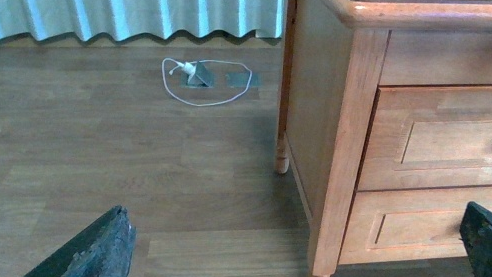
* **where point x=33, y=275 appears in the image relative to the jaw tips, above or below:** below
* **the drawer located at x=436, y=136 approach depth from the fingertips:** 34.2 centimeters
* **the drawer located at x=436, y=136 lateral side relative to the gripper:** right
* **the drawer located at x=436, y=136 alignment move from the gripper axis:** 21.4 centimeters right / 16.5 centimeters down
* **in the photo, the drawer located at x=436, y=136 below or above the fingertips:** above
